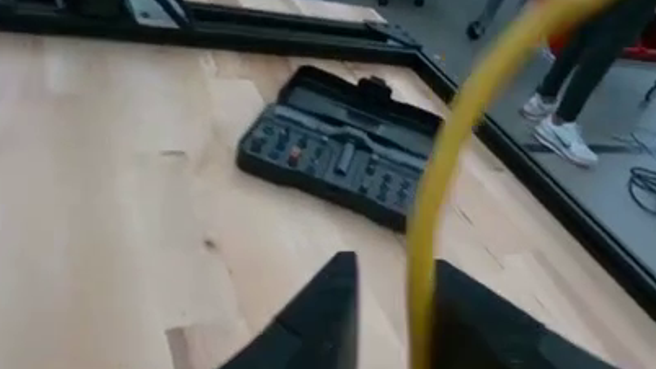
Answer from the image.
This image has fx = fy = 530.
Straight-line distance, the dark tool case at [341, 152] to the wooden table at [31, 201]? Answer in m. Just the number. 0.219
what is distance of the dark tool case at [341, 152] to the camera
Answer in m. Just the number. 0.427
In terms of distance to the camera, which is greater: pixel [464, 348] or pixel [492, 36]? pixel [492, 36]
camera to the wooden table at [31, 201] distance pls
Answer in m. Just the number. 0.323
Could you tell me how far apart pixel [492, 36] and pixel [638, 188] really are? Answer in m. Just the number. 1.437
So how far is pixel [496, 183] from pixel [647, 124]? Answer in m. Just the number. 3.086
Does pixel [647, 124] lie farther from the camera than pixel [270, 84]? yes
